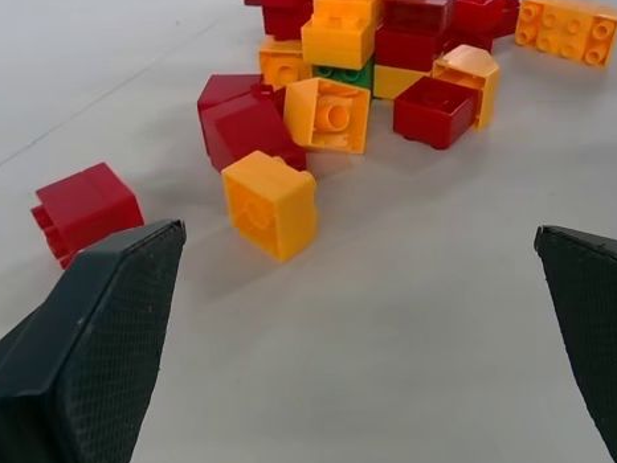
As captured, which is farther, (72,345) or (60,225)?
(60,225)

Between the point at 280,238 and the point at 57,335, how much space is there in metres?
0.139

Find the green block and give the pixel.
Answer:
(343, 76)

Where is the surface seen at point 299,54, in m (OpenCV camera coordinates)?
(-0.005, -0.099, 0.287)

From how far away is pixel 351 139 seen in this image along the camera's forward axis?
0.249 meters

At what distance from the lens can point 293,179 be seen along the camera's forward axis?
0.197 m

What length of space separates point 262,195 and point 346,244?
4.6 cm

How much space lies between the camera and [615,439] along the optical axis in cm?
7.6

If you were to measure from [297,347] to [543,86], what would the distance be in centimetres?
22.7

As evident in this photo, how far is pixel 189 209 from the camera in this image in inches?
9.53

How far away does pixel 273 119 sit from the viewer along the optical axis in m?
0.233

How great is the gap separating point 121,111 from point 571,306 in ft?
0.942

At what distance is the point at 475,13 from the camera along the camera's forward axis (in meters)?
0.302

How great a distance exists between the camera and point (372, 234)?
0.222 metres

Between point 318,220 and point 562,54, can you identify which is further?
point 562,54

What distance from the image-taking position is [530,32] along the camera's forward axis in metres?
0.327

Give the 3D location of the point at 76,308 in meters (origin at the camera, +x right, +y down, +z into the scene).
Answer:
(-0.029, 0.010, 0.066)

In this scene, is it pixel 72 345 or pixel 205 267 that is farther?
pixel 205 267
